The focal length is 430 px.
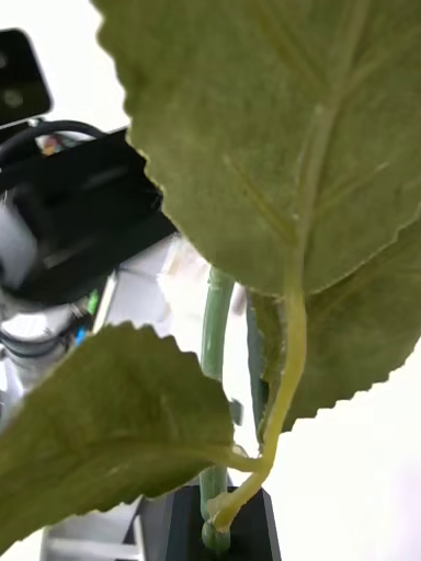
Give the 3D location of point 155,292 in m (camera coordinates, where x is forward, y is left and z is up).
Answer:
(2.785, 0.357, -0.074)

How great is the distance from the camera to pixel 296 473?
0.57 m

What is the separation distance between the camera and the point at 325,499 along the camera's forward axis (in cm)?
50.8

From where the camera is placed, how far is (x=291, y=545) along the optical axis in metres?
0.54

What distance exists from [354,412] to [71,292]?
15.88 inches

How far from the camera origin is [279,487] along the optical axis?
1.946ft

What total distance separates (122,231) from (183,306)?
2.159 feet

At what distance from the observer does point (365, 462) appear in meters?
0.47

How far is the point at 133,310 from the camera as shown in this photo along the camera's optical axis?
276.4cm

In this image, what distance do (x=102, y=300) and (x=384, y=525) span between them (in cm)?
190.6

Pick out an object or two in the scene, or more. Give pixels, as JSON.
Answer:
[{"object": "pale green stem", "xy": [214, 338]}]

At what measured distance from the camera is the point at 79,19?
2137 millimetres

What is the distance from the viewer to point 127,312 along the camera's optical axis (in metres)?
2.76

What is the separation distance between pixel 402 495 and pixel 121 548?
314.5cm

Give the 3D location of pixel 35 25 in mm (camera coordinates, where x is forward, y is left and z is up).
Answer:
(2130, 868, 1266)
